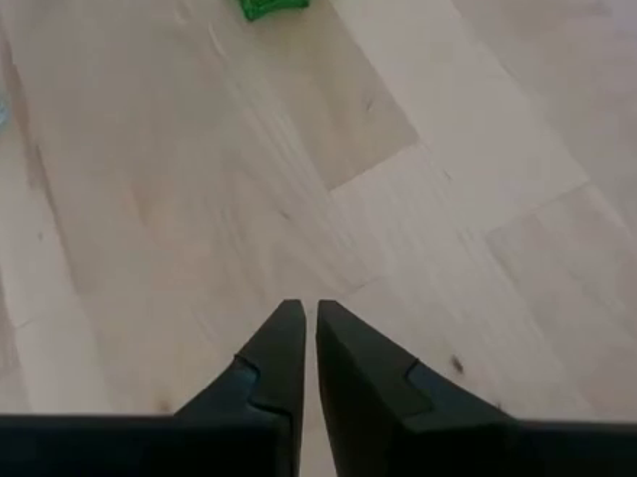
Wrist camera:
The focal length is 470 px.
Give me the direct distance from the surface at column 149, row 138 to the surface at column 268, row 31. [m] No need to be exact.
~0.09 metres
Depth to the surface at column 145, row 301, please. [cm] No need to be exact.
Its depth is about 23 centimetres.
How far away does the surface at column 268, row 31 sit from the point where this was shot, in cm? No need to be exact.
25 centimetres, roughly.
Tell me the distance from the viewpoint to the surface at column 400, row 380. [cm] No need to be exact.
Its depth is about 7 centimetres.
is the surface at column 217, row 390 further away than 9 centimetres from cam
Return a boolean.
False
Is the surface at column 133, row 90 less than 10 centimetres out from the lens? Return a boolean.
False
